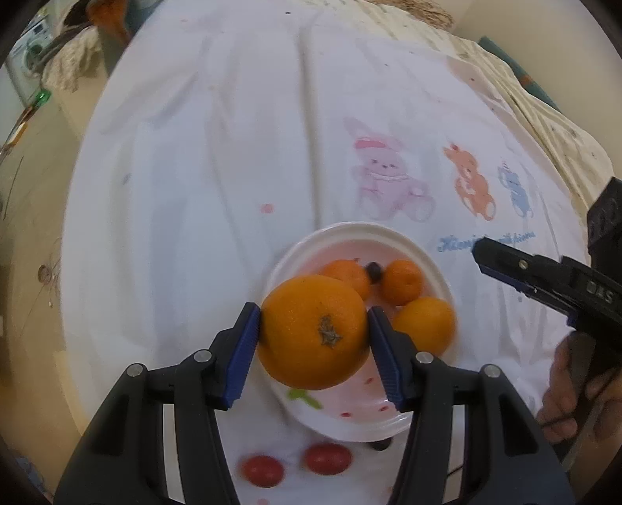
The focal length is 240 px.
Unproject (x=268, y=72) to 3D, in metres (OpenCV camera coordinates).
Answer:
(-0.062, -0.260, 0.277)

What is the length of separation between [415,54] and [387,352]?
2.487 feet

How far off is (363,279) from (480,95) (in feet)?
2.436

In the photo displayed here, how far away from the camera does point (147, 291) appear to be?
146 millimetres

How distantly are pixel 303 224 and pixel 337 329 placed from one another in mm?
137

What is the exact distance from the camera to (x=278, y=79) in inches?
10.90

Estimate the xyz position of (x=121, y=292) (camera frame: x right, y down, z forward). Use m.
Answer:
(-0.145, 0.031, 0.142)

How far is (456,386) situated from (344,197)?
213 millimetres

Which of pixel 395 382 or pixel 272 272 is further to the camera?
pixel 272 272

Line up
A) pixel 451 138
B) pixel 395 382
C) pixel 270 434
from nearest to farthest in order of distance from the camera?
pixel 395 382 → pixel 270 434 → pixel 451 138

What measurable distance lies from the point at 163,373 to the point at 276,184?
0.646ft

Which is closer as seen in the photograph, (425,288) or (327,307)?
(327,307)

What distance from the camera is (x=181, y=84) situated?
0.670 ft

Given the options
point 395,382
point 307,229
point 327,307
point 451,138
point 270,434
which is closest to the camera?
point 395,382

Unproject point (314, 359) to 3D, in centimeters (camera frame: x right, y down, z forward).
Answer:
(0.2, 4.7, 10.0)

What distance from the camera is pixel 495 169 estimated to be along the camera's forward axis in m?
0.352

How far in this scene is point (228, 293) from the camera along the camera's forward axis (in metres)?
0.183

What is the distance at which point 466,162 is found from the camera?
13.03 inches

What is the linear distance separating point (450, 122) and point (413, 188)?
9.23 inches

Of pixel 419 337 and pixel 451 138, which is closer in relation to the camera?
pixel 419 337

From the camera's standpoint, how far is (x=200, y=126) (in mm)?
220

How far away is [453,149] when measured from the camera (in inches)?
13.04

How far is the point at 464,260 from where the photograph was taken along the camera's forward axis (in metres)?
0.260
